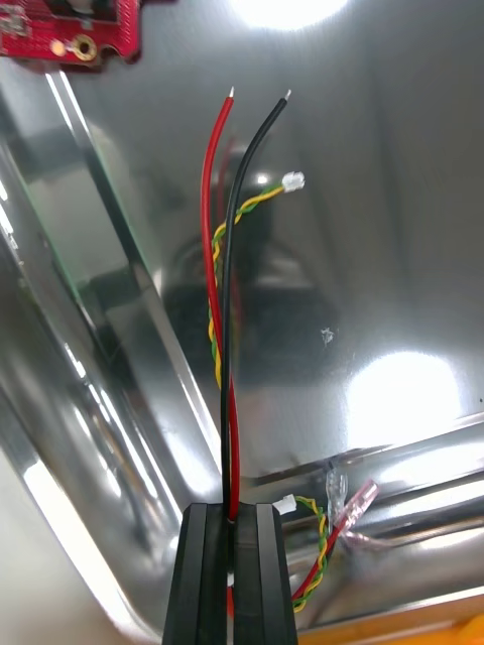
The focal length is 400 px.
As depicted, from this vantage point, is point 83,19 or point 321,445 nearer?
point 83,19

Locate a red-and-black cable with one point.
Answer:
(224, 302)

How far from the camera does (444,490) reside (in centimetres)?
15.4

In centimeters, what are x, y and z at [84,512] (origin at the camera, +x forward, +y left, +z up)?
(12.9, 4.9, -6.2)

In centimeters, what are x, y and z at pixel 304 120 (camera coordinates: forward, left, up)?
(11.8, -2.1, 6.0)

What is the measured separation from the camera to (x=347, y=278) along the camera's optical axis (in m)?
0.13

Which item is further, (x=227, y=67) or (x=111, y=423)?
(x=111, y=423)

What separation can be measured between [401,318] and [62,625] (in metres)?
0.20

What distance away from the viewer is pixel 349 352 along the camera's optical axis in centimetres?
13.9

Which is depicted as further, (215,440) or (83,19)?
(215,440)

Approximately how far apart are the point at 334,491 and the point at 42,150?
158 mm

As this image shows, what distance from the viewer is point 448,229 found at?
126mm

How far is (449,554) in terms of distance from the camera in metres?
0.14

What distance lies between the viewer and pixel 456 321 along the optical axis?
13.5 centimetres

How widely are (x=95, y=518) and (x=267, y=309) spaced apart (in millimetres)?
91

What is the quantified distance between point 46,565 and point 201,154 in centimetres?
18.2

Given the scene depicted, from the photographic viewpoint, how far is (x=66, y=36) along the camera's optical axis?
10.5 centimetres

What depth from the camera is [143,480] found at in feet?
0.49
